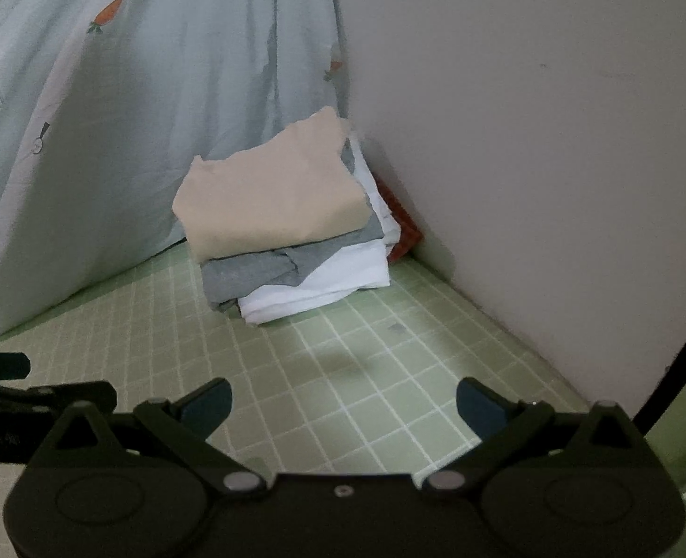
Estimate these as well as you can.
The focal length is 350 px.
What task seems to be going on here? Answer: Stacking folded cloth items
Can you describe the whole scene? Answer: A dark two-fingered gripper is open at the bottom of the view, facing a stack of folded cloth in beige, grey and white. Something dark red sits behind the stack, near a plain wall. A pale blue curtain with small carrot pictures hangs on the left.
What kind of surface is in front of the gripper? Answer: It is a light green surface with a grid of pale lines.
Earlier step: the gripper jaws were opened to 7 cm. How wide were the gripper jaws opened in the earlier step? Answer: 7 cm
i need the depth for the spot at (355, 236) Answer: 0.385 metres
